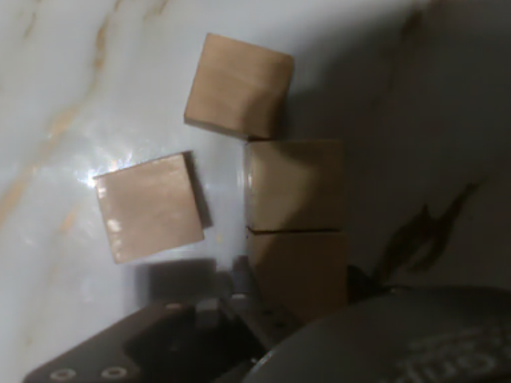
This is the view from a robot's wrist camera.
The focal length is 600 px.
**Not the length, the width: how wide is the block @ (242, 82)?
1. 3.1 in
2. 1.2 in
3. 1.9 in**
2

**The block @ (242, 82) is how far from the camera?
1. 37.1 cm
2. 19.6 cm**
2

